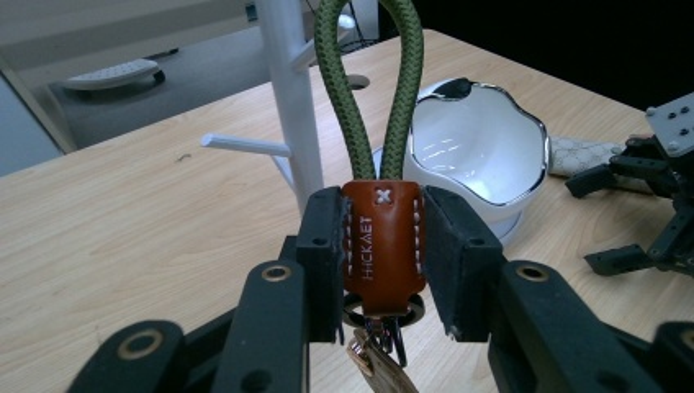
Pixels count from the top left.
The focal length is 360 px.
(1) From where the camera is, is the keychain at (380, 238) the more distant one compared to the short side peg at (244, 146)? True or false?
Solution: False.
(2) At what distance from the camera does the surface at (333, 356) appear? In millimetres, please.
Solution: 256 millimetres.
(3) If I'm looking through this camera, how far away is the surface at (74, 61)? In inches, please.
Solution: 44.2 inches.
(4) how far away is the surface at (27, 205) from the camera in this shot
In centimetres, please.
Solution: 37.1 centimetres.
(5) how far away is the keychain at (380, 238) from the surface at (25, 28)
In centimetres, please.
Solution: 139.6 centimetres.
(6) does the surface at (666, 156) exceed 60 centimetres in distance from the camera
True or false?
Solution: False.
